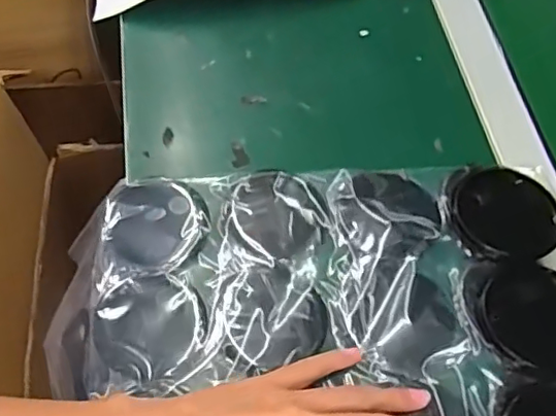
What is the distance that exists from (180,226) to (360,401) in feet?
0.567

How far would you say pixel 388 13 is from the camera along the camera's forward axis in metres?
0.602

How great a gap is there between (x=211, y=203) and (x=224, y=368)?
12.9 centimetres

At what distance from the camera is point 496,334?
16.75 inches

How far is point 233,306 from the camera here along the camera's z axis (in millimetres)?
406

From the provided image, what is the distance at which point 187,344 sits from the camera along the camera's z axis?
385 mm

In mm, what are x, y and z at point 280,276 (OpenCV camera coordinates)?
(0, 49, 423)

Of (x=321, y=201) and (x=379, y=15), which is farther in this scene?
(x=379, y=15)

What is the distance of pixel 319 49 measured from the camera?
568mm

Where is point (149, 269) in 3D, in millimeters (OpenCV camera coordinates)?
(-91, 43, 413)

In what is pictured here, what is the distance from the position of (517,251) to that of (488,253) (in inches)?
0.73

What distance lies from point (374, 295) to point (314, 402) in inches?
3.93

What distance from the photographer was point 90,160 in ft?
2.465

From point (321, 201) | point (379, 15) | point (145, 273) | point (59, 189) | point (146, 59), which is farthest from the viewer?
point (59, 189)

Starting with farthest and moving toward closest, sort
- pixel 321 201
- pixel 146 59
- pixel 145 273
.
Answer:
pixel 146 59, pixel 321 201, pixel 145 273

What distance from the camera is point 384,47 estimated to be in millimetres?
590

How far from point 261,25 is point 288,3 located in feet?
0.117

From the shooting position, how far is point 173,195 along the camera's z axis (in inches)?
17.54

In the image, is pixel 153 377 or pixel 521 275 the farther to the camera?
pixel 521 275

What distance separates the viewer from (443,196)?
48.5 centimetres

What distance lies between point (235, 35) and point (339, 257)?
23.5 centimetres

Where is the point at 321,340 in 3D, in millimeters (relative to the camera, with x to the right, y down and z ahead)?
(28, 90, 407)

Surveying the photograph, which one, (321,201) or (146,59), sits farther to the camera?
(146,59)
